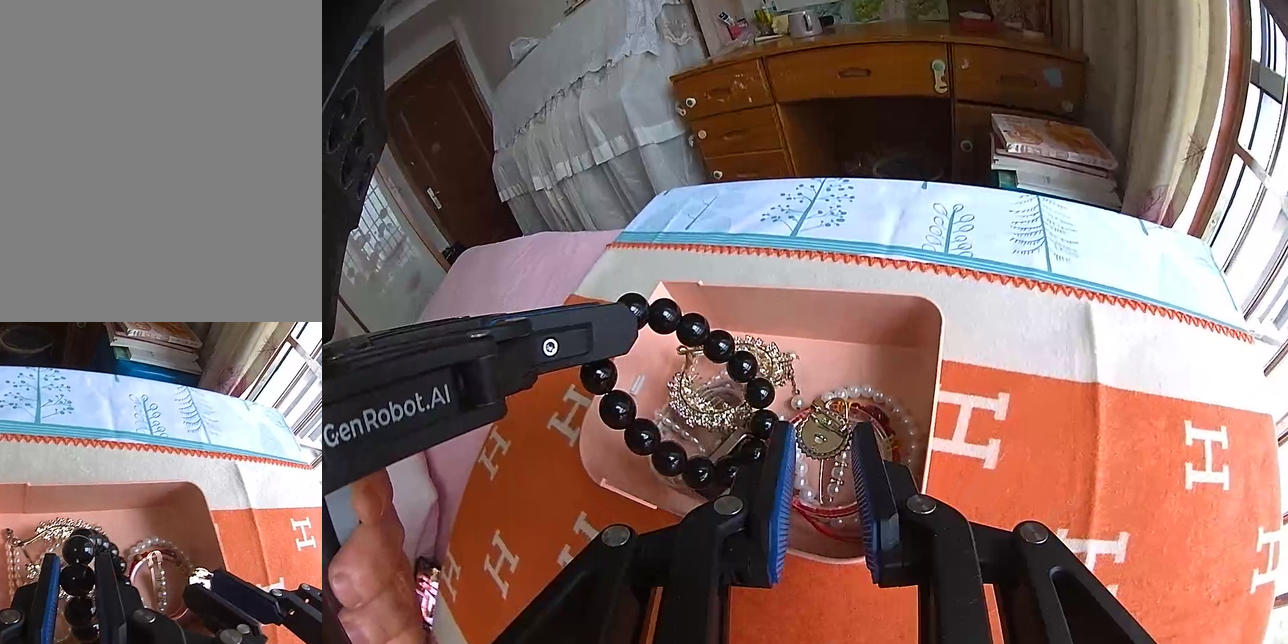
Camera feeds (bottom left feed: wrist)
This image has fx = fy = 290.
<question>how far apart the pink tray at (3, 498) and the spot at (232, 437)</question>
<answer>About 0.306 m apart.</answer>
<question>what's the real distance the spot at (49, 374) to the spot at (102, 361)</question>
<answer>I get 0.549 m.</answer>
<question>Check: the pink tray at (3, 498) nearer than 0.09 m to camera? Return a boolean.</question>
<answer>false</answer>
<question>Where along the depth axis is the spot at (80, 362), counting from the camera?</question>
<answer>Its depth is about 1.006 m.</answer>
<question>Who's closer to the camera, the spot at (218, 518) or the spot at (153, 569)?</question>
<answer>The spot at (153, 569) is closest.</answer>
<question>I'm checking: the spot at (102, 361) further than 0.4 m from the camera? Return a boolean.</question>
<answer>true</answer>
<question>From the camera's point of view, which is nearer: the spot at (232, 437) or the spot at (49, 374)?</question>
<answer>Pretty sure it's the spot at (49, 374).</answer>
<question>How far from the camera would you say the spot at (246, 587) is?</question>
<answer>Close to 0.169 m.</answer>
